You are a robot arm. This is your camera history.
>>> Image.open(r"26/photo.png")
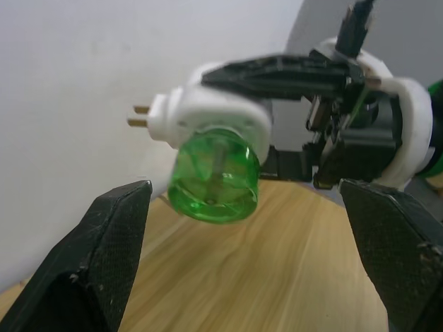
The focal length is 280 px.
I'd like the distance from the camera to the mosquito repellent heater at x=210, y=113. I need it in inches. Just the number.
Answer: 5.3
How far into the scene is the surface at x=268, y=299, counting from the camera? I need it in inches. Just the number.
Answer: 10.4
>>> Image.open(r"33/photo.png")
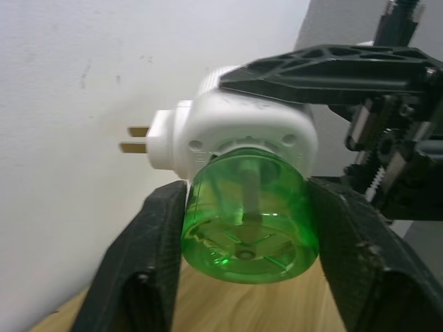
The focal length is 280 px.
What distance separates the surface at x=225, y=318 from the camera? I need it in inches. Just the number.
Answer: 9.7
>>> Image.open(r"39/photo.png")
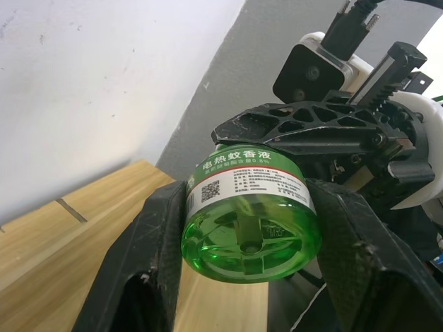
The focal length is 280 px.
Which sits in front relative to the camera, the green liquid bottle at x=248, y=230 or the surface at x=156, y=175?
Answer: green liquid bottle at x=248, y=230
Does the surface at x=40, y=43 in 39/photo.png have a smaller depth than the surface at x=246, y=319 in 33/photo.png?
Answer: yep
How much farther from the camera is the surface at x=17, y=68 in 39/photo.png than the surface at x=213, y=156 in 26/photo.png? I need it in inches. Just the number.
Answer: 3.0
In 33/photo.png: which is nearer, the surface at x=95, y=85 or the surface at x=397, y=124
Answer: surface at x=397, y=124
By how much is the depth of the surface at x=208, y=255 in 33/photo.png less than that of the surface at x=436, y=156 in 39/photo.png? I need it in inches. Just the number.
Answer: 1.5
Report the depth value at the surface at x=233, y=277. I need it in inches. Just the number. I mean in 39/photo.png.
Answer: 3.6
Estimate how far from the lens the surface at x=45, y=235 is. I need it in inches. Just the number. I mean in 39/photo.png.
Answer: 11.0
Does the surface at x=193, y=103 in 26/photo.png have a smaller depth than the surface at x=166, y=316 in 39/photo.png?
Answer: nope
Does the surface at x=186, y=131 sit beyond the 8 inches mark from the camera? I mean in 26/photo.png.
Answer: nope
